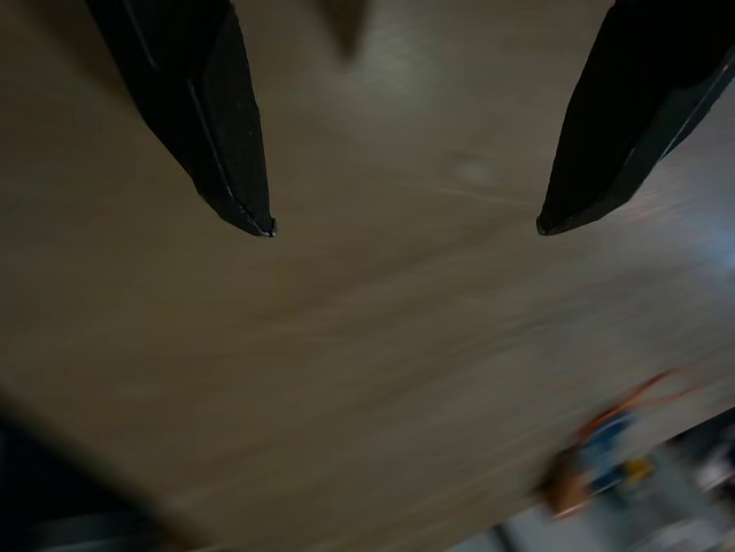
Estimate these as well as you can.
Which is closest to the camera between point (612, 429) and point (249, 105)?
[A] point (612, 429) [B] point (249, 105)
-> B
How much deeper does point (433, 232) sit in the image than point (164, 53)?
[A] 12.5 cm [B] 5.8 cm
-> A
Can you estimate how far point (433, 188) is from point (433, 232)?
[A] 1.4 cm [B] 2.4 cm [C] 4.1 cm
-> B
What's the front-to-back distance from point (433, 188) to point (373, 282), relative to the camera?
[A] 1.6 cm [B] 2.8 cm [C] 0.9 cm
-> B
Taking depth into account, what's the distance between point (612, 429) and point (249, 105)?
[A] 54.5 cm [B] 229.5 cm [C] 111.9 cm
-> A
How distant is point (164, 53) from point (314, 328)?
[A] 23.9 cm [B] 9.5 cm [C] 38.1 cm [D] 15.0 cm
-> D
I want to know how far point (314, 328) is from the camera.
[A] 39.6 cm [B] 20.2 cm [C] 77.8 cm
-> B
